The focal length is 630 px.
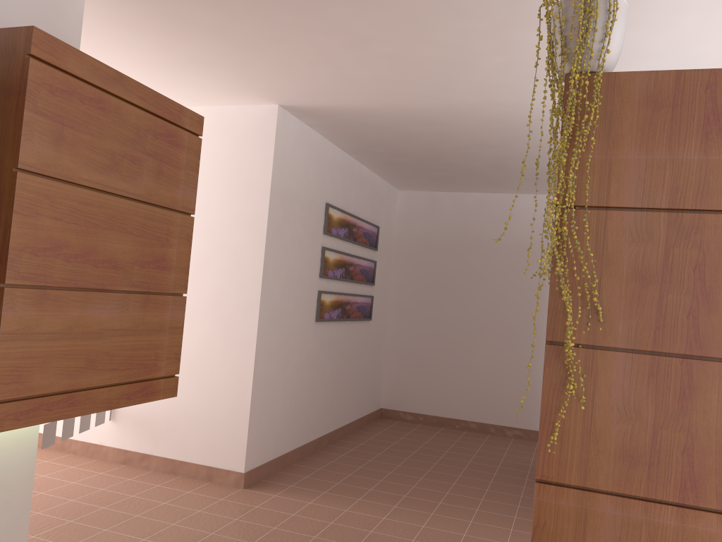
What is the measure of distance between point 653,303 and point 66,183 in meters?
1.83

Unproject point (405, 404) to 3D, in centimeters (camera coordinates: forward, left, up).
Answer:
(676, -48, -144)

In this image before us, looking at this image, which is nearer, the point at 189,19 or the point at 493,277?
the point at 189,19

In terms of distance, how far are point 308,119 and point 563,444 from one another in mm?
3189

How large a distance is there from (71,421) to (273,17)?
8.79 ft

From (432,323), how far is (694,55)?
426cm

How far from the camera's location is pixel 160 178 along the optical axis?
8.01 feet

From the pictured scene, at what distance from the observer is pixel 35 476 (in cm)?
390

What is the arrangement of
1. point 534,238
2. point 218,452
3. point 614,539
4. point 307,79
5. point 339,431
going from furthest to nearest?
point 534,238 > point 339,431 > point 218,452 > point 307,79 > point 614,539

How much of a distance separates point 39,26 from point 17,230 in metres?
0.92

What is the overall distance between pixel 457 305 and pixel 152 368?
4.56 metres

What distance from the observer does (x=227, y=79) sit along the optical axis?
12.1ft

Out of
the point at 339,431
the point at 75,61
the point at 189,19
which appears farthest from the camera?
the point at 339,431

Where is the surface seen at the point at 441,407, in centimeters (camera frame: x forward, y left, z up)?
(663, -86, -145)

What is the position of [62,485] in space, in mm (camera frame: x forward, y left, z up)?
(3764, 1798, -1292)

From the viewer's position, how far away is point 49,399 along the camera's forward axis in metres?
2.00

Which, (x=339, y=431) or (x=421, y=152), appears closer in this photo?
(x=421, y=152)

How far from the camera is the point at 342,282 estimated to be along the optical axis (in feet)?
17.9

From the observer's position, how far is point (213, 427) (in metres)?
4.11

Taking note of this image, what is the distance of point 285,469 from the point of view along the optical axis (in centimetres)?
451

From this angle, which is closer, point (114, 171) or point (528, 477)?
point (114, 171)

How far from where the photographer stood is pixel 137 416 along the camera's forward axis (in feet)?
14.1

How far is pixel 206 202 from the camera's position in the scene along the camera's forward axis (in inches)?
167
